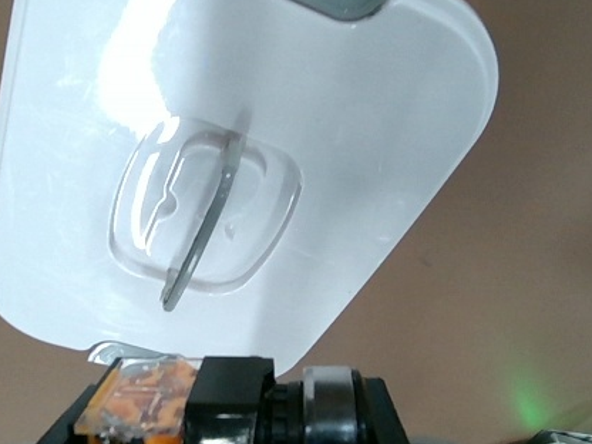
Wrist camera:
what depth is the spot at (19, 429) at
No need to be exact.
around 31 inches
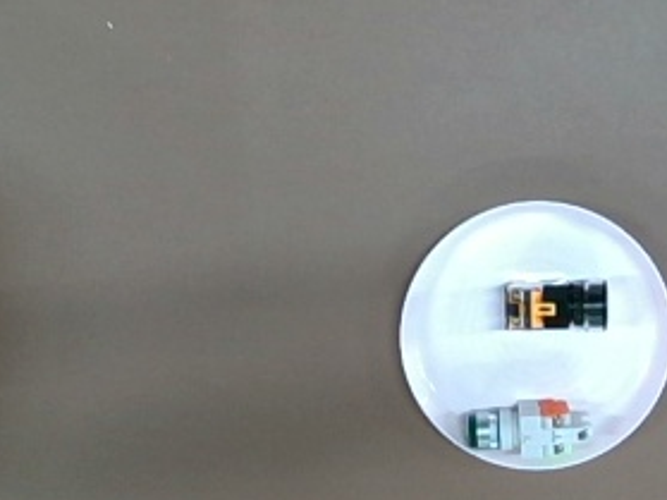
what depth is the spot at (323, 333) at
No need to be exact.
around 26 inches
